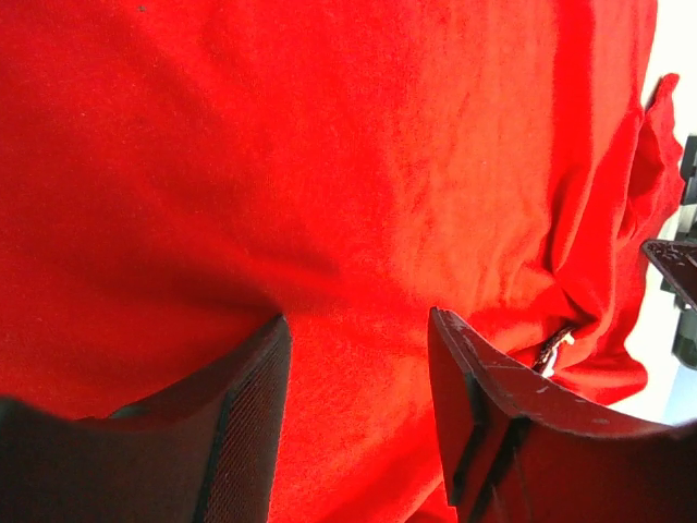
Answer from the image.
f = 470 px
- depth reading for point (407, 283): 7.5 inches
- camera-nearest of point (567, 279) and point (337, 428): point (337, 428)
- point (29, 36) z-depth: 3.6 inches
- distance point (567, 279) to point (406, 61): 7.3 inches
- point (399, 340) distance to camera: 7.6 inches
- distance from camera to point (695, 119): 18.1 inches
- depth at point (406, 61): 6.4 inches
